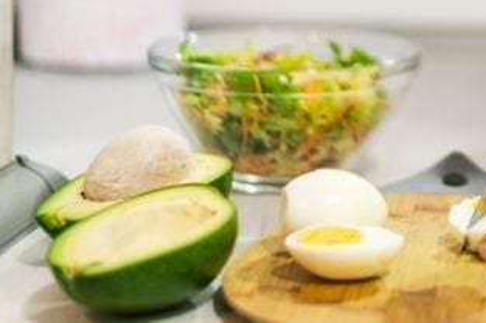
<question>Depth-wise, which is further back, the spot at pixel <93, 55> or the halved avocado at <83, 207>?</question>
<answer>spot at pixel <93, 55></answer>
<question>What is the depth value of the glass bowl at <283, 93> (m)? Just the number.</question>
<answer>1.48</answer>
<question>What's the depth of the spot at pixel <112, 184> in this frame (m)? Just the number.</question>
<answer>1.32</answer>
<question>Depth of the spot at pixel <140, 156> from the viewer (m)? Just the number.</question>
<answer>1.33</answer>
<question>What is the depth value of the spot at pixel <64, 207> (m)? Just the number.</question>
<answer>1.32</answer>
